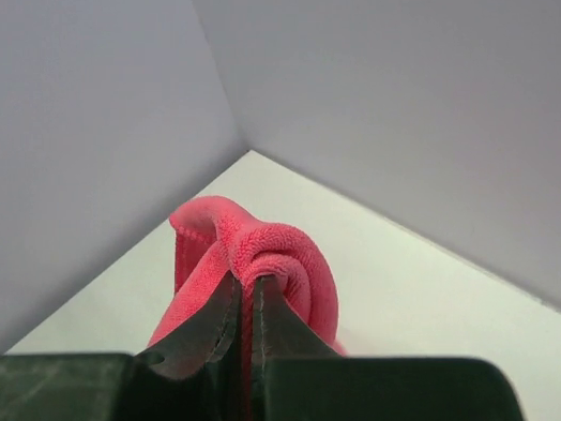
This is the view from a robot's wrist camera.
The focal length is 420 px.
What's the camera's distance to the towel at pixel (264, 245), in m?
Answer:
0.14 metres
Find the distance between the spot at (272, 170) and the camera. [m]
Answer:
0.86 metres
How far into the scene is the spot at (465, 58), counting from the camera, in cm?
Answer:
43 centimetres
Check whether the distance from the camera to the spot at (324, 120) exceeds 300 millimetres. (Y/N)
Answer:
Y
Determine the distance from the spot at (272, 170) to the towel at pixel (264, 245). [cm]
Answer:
72 centimetres
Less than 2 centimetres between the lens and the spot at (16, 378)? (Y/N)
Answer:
N
